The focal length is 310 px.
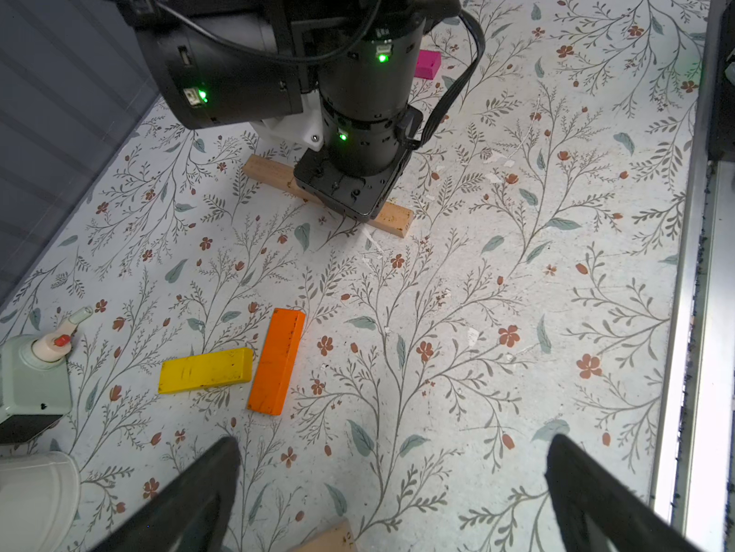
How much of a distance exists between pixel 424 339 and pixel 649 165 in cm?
26.7

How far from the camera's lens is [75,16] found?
1.443ft

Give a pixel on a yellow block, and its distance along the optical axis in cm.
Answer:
(206,371), 31.0 cm

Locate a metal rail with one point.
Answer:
(714, 334)

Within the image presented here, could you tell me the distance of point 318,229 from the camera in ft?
1.149

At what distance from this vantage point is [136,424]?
1.071ft

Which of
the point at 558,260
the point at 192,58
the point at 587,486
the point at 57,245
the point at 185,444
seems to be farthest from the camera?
the point at 57,245

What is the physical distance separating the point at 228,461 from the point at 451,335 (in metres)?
0.214

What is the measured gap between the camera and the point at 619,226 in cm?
26.6

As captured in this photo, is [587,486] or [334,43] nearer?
[587,486]

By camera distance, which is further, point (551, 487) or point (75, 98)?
point (75, 98)

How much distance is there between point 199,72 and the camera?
139mm

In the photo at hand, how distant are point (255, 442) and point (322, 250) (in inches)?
7.13

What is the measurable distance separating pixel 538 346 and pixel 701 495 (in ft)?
0.428

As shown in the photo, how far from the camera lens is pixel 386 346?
0.286 metres

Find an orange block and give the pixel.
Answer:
(278, 360)

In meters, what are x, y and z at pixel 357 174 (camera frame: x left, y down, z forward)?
(0.007, -0.069, 0.229)

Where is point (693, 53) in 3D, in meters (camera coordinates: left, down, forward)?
(-0.348, -0.223, 0.305)

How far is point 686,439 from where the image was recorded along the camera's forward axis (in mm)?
208

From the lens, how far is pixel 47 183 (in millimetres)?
466
